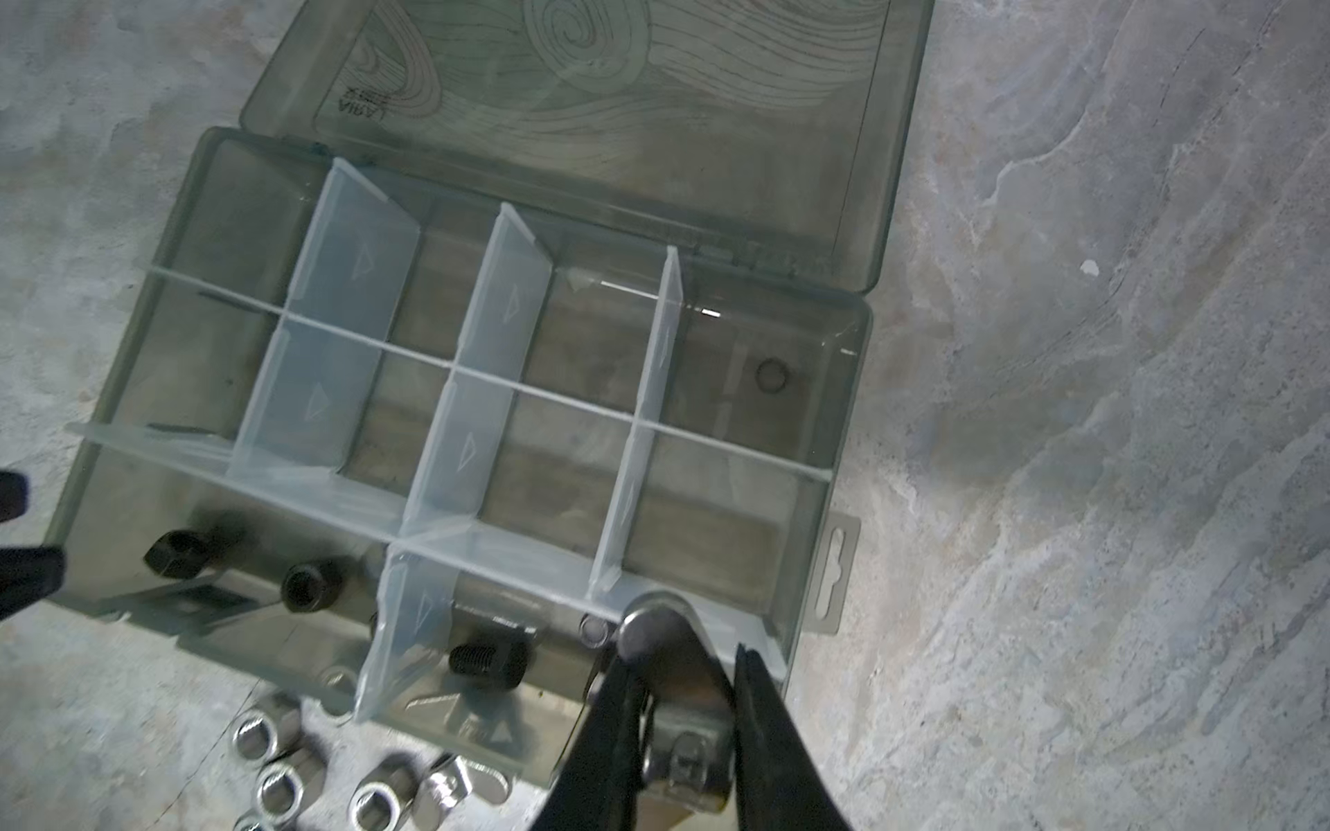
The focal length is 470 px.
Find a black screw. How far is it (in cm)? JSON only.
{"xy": [486, 656], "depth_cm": 20.6}
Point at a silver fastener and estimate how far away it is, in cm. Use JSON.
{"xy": [652, 631], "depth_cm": 8.3}
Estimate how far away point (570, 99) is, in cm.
24.9
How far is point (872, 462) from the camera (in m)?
0.221
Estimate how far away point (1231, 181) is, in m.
0.227
